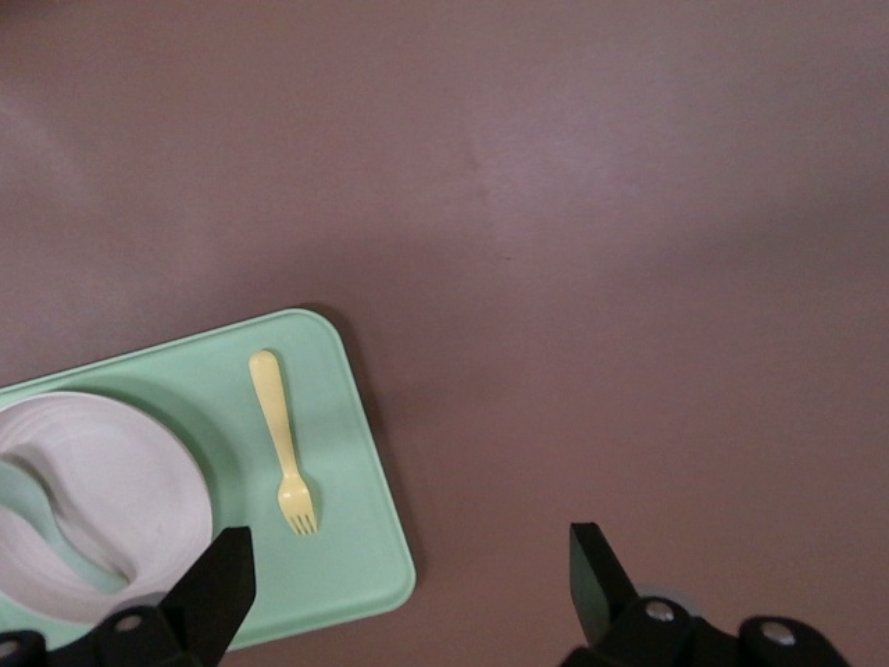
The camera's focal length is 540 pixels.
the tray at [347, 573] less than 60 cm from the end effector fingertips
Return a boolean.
true
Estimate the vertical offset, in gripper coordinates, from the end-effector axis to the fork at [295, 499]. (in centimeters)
10.3 cm down
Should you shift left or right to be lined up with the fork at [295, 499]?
left
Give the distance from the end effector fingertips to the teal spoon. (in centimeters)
roughly 41.2 cm
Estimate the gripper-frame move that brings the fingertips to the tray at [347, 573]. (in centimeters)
7.1 cm left, 17.4 cm down and 27.2 cm forward
